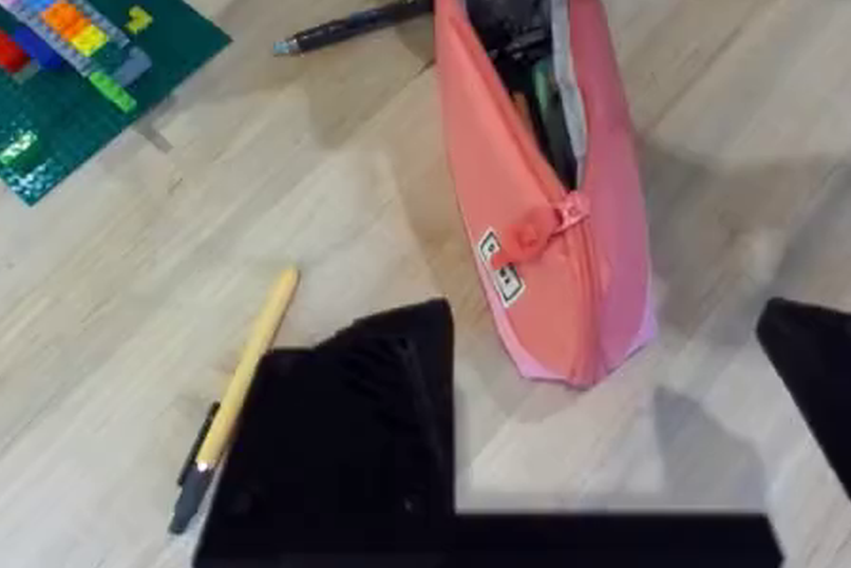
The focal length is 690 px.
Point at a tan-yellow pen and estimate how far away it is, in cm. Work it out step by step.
Pixel: (196, 479)
Endpoints: (173, 533), (293, 266)
Size in the image = sqrt((293 - 173)^2 + (533 - 266)^2) = 293 px
Real size ≈ 14.6 cm
Depth = focal length * real size / size in the image = 690 * 14.6 / 293 = 34.4 cm
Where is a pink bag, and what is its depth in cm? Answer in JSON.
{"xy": [555, 236], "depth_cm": 29.3}
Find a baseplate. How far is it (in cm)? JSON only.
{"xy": [52, 109], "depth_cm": 43.1}
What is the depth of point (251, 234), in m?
0.399
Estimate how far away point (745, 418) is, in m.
0.352
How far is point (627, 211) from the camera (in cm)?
32.8
